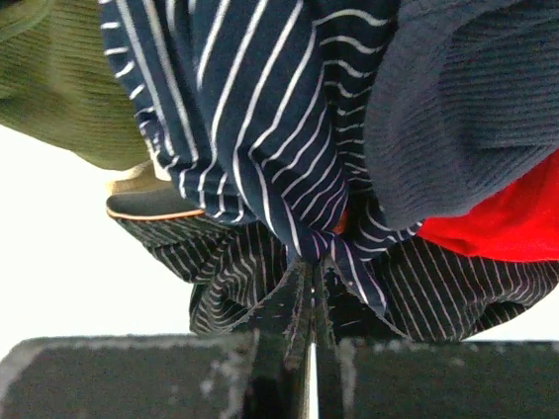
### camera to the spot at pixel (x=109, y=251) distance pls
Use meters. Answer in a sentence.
The camera sees the spot at pixel (x=109, y=251) at a depth of 0.241 m.

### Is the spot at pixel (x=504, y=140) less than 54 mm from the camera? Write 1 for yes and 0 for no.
0

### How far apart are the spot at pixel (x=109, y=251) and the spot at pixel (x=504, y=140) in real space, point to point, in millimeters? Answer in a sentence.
Measured point to point, the spot at pixel (x=109, y=251) and the spot at pixel (x=504, y=140) are 207 mm apart.

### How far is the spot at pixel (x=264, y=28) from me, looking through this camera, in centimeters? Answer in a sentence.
The camera sees the spot at pixel (x=264, y=28) at a depth of 8.8 cm.

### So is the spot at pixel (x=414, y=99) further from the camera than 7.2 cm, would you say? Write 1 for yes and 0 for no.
1

